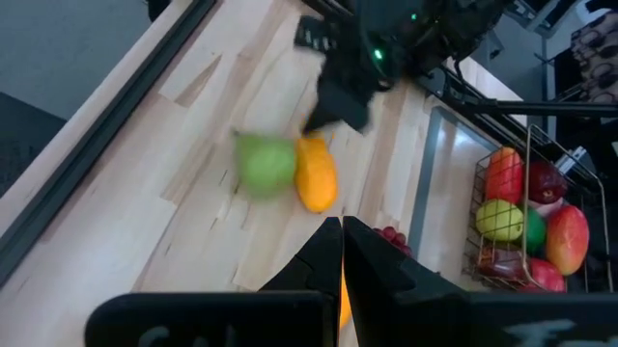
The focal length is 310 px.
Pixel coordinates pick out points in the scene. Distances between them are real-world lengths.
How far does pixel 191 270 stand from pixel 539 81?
322.4 centimetres

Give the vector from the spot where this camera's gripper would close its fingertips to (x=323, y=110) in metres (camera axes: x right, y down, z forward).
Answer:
(0.003, -0.099, 0.267)

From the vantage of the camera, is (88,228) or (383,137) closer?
(88,228)

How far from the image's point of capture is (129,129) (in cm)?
35.9

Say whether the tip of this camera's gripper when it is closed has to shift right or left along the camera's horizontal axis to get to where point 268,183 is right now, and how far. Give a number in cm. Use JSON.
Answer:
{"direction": "left", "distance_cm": 6.2}

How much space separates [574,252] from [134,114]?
69.9cm

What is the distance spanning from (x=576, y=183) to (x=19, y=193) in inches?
37.96

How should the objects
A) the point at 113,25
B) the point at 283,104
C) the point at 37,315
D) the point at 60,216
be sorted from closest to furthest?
the point at 37,315 < the point at 60,216 < the point at 283,104 < the point at 113,25

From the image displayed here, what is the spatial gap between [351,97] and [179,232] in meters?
0.239

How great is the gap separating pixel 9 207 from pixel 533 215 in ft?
2.373

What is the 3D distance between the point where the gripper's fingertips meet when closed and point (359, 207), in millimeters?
369

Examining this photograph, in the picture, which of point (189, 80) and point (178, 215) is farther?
point (189, 80)

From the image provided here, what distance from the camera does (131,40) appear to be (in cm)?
122.9

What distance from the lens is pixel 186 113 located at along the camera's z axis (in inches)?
15.59

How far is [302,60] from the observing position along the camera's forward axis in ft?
1.669

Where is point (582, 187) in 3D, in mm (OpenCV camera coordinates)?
(608, 24, 695)

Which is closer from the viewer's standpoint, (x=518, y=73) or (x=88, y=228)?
(x=88, y=228)

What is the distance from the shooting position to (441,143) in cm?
60.2

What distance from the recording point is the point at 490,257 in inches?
19.71

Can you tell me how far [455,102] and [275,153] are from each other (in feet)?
1.435

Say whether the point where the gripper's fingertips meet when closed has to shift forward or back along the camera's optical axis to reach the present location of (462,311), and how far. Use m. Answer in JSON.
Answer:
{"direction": "back", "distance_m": 0.074}

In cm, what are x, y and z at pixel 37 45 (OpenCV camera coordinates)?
(-95.7, -45.8, 107.9)

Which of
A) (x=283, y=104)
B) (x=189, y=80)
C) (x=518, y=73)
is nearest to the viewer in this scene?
(x=189, y=80)

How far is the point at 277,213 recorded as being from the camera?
1.346 ft

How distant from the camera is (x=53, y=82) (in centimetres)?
106.6

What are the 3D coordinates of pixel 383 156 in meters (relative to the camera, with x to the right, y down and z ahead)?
(0.121, -0.034, 0.526)

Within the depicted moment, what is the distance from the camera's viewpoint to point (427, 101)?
0.622 m
